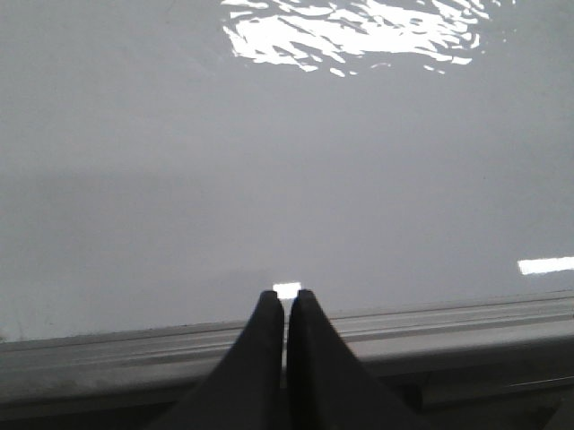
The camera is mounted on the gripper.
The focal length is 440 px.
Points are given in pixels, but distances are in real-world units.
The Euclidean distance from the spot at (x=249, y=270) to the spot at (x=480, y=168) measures 13.9 centimeters.
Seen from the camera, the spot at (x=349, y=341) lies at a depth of 17.1 centimeters.
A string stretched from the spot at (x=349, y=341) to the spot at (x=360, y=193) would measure 8.6 centimeters.
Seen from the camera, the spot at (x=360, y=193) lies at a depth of 23.3 centimeters.
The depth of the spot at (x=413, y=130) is 24.7 centimeters.
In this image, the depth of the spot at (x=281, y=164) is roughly 23.0 centimeters.
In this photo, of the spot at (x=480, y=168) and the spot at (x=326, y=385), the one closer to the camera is the spot at (x=326, y=385).
